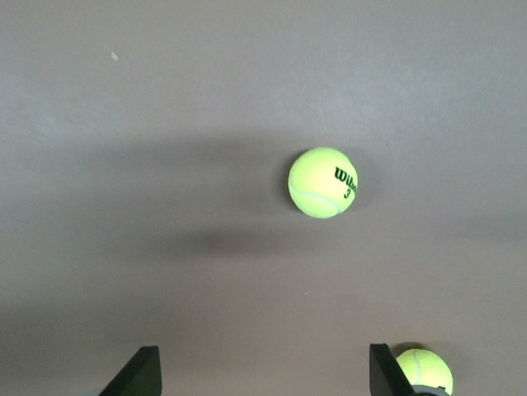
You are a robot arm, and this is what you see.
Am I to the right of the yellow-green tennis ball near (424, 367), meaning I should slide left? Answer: No
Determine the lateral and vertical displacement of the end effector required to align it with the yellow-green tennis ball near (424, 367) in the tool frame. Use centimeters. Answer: Right 16.0cm / down 12.3cm
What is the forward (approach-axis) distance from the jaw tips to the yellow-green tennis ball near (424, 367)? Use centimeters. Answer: 20.5cm
